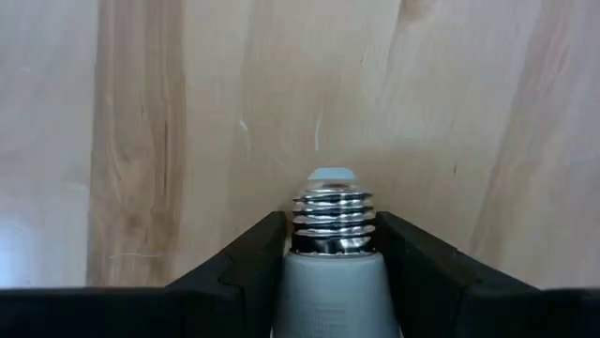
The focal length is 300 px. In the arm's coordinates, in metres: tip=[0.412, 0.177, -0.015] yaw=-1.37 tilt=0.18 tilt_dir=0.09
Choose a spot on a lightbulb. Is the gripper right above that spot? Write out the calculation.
Lightbulb: at (330, 246)
Going straight down, the gripper lands at: (330, 224)
Gap right in the picture ≈ -0.003 m
Gap up in the picture ≈ 0.004 m
Picture right, in the arm's axes = (cos(yaw), sin(yaw)) = (cos(-1.37), sin(-1.37)) = (0.199, -0.980)
Picture up, in the arm's axes = (-sin(yaw), cos(yaw)) = (0.980, 0.199)
Move = gap right × picture right + gap up × picture up = -0.003 × (0.199, -0.980) + 0.004 × (0.980, 0.199) = (0.003, 0.004) m
New position = tip + move = (0.412, 0.177) + (0.003, 0.004) = (0.415, 0.181) m
Length of the move = √(0.003² + 0.004²) = 0.005 m
Lined up (within 0.02 m)? 0.005 < 0.02, so yes
